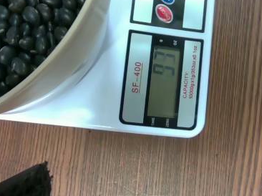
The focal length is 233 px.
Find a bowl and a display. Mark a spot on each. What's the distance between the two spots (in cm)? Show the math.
Bowl: pixel (71, 46), depth ≈ 9.0 cm
Display: pixel (164, 78), depth ≈ 16.7 cm
Offset across the image ≈ 3.7 cm
Depth offset = 16.7 - 9.0 = 7.7 cm
Total distance = sqrt(offset across the image^2 + depth offset^2) = sqrt(3.7^2 + 7.7^2) = 8.5 cm
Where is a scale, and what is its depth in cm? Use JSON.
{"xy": [94, 113], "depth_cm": 16.2}
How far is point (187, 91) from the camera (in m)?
0.168
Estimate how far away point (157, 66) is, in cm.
16.7
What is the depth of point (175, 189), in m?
0.180
